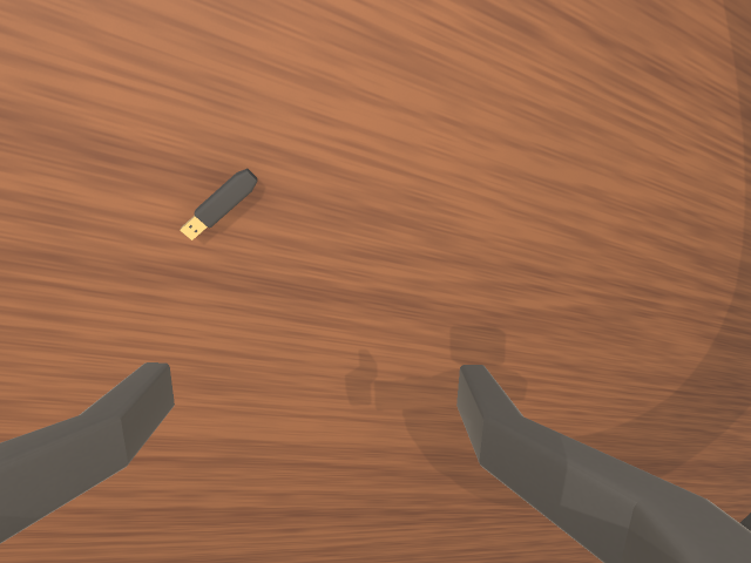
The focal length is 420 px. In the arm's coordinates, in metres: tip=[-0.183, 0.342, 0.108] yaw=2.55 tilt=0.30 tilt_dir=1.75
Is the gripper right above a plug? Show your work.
Plug: pixel (220, 203)
Where the gripper would land: (283, 189)
Gap right in the picture ≈ -0.033 m
Gap up in the picture ≈ -0.003 m
Picture right, in the arm's axes = (cos(yaw), sin(yaw)) = (cos(2.55), sin(2.55)) = (-0.830, 0.558)
Picture up, in the arm's axes = (-sin(yaw), cos(yaw)) = (-0.558, -0.830)
Move = gap right × picture right + gap up × picture up = -0.033 × (-0.830, 0.558) + (-0.003) × (-0.558, -0.830) = (0.029, -0.016) m
New position = tip + move = (-0.183, 0.342) + (0.029, -0.016) = (-0.154, 0.326) m
Length of the move = √(0.029² + (-0.016)²) = 0.033 m
Lined up (within 0.02 m)? 0.033 ≥ 0.02, so no
